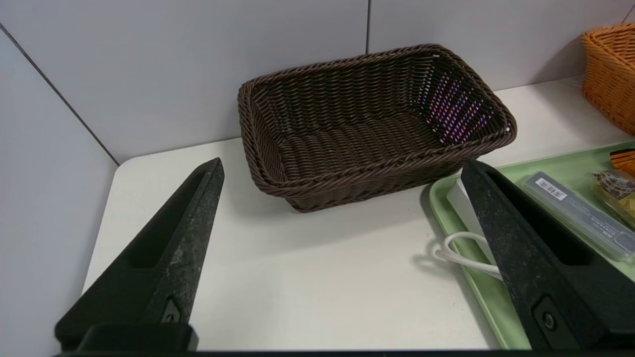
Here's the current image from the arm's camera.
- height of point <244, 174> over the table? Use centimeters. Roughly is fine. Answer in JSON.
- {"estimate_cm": 0}
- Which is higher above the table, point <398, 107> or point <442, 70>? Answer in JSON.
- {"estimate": "point <442, 70>"}
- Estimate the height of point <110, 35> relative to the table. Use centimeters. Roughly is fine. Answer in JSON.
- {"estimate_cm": 19}
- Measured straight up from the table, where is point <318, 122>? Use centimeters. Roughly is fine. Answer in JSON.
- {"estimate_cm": 3}
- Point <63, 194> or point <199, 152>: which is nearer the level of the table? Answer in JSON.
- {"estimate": "point <199, 152>"}
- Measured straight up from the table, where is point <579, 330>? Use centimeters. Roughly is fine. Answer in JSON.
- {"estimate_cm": 27}
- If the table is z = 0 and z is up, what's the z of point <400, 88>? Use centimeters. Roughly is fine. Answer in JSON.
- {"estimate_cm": 5}
